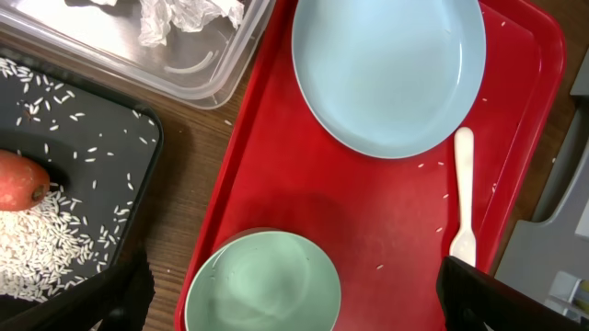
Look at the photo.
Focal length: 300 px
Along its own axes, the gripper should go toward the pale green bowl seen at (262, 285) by 2.9 cm to the left and 14.5 cm down.
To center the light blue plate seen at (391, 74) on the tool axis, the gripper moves 9.0 cm to the right and 2.7 cm up.
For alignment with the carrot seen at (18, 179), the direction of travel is left.
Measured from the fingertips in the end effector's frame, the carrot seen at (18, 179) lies 18.2 cm to the left, 2.1 cm down and 10.0 cm forward.
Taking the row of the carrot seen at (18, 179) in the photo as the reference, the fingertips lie below it.
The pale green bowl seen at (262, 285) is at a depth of 27.2 cm.
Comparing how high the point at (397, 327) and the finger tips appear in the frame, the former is lower.
